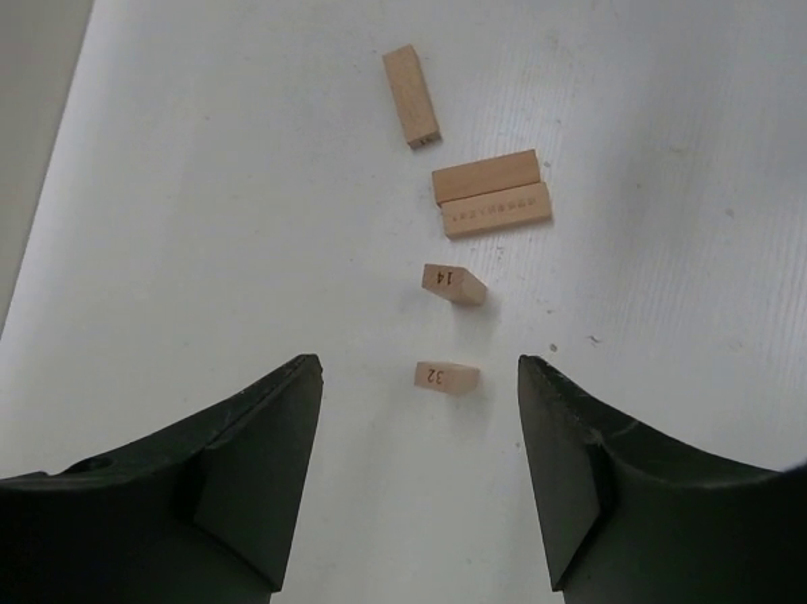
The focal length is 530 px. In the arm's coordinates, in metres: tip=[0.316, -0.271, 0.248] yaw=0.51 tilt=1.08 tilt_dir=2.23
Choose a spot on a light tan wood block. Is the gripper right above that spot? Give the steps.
Light tan wood block: at (402, 69)
Going straight down, the gripper lands at: (514, 385)
Error right in the image ≈ -0.072 m
Error up in the image ≈ 0.235 m
Image right, in the arm's axes = (cos(yaw), sin(yaw)) = (cos(0.51), sin(0.51)) = (0.873, 0.488)
Image up, in the arm's axes = (-sin(yaw), cos(yaw)) = (-0.488, 0.873)
Move = error right × image right + error up × image up = -0.072 × (0.873, 0.488) + 0.235 × (-0.488, 0.873) = (-0.178, 0.170) m
Goal = tip + move = (0.316, -0.271) + (-0.178, 0.170) = (0.138, -0.101) m
Length of the move = √((-0.178)² + 0.170²) = 0.246 m
Lined up (within 0.02 m)? 0.246 ≥ 0.02, so no
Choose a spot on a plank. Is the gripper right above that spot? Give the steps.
Plank: at (517, 206)
Going straight down, the gripper lands at: (514, 385)
Error right in the image ≈ 0.008 m
Error up in the image ≈ 0.121 m
Image right, in the arm's axes = (cos(yaw), sin(yaw)) = (cos(0.51), sin(0.51)) = (0.873, 0.488)
Image up, in the arm's axes = (-sin(yaw), cos(yaw)) = (-0.488, 0.873)
Move = error right × image right + error up × image up = 0.008 × (0.873, 0.488) + 0.121 × (-0.488, 0.873) = (-0.052, 0.110) m
Goal = tip + move = (0.316, -0.271) + (-0.052, 0.110) = (0.264, -0.161) m
Length of the move = √((-0.052)² + 0.110²) = 0.122 m
Lined up (within 0.02 m)? 0.122 ≥ 0.02, so no
